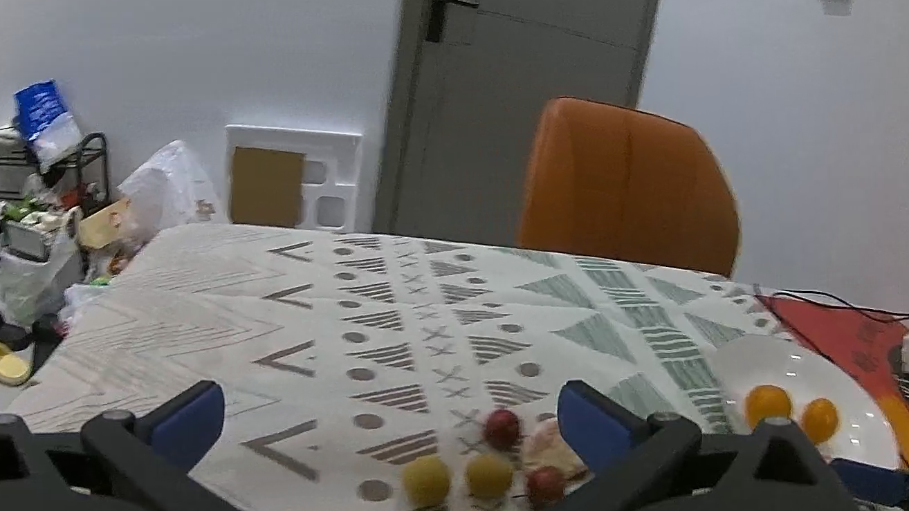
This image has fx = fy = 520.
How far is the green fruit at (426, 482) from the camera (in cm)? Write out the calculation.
Actual size ≈ 2.5 cm
Endpoints: (406, 492), (449, 471)
Size in pixels = √((449 − 406)² + (492 − 471)²) = 48 px
Depth = focal length × actual size ÷ size in pixels = 520 × 2.5 ÷ 48 = 27.1 cm
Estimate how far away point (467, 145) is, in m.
1.721
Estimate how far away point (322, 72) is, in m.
1.588
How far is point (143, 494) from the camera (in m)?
0.067
